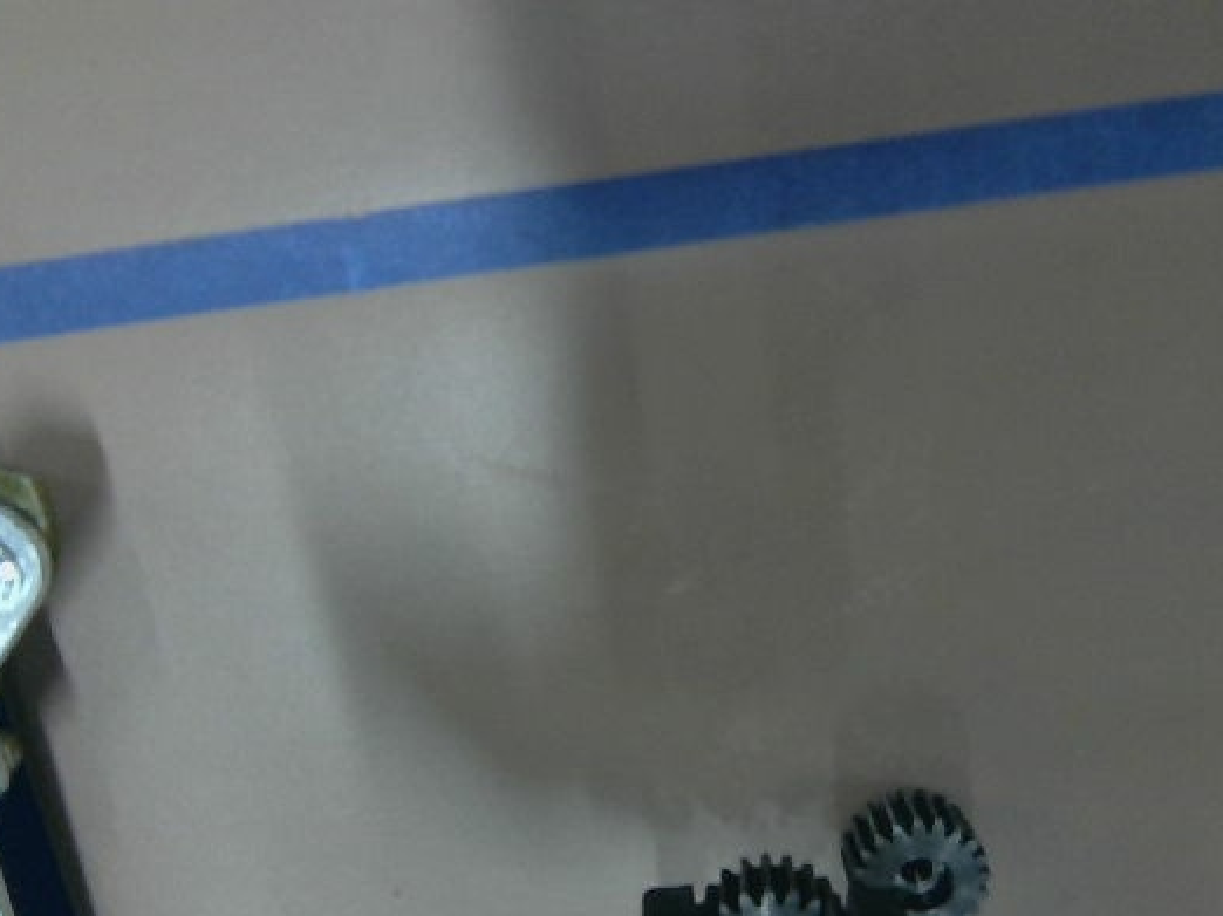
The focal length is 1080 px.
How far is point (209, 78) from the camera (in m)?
0.143
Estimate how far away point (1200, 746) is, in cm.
17.5
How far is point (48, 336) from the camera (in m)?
0.151
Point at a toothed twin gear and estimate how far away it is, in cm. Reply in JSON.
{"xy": [910, 844], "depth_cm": 17.0}
